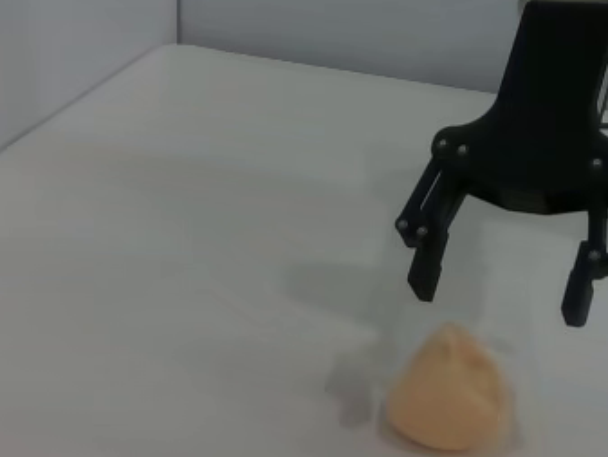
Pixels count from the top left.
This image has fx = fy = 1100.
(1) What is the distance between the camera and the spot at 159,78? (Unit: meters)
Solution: The depth is 0.942 meters.
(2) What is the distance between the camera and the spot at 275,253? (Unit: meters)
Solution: The depth is 0.674 meters.
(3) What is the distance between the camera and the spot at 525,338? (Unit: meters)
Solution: The depth is 0.604 meters.
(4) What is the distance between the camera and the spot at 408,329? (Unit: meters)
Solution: The depth is 0.604 meters.
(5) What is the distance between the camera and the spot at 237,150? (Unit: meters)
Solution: The depth is 0.813 meters.
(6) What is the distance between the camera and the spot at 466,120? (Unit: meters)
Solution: The depth is 0.907 meters.
